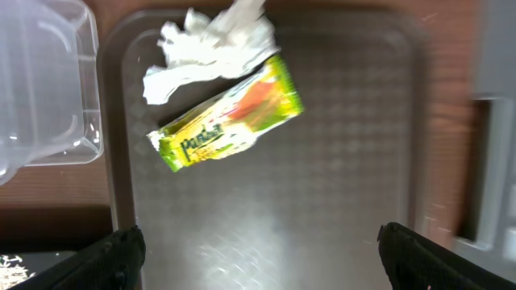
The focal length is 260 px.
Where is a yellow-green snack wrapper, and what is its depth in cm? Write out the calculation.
Location: (219, 128)
Edges: (165, 161), (291, 82)
Size in pixels = sqrt((291 - 165)**2 + (161 - 82)**2) = 149 px
Actual size ~ 13.9 cm
Depth = focal length * actual size / size in pixels = 260 * 13.9 / 149 = 24.3 cm
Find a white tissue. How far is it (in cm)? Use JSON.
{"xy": [219, 48], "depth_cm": 23.3}
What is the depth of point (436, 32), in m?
0.261
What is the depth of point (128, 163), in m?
0.245
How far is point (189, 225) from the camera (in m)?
0.257
